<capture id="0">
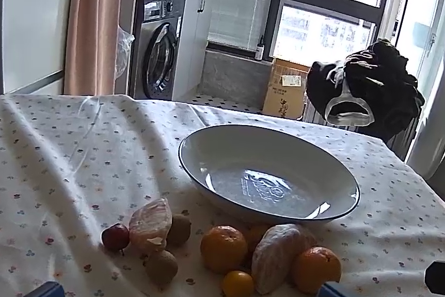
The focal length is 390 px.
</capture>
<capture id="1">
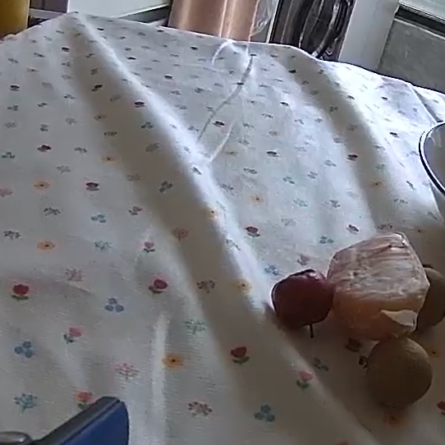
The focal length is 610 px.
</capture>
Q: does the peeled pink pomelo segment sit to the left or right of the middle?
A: right
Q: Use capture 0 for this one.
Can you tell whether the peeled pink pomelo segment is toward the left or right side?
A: left
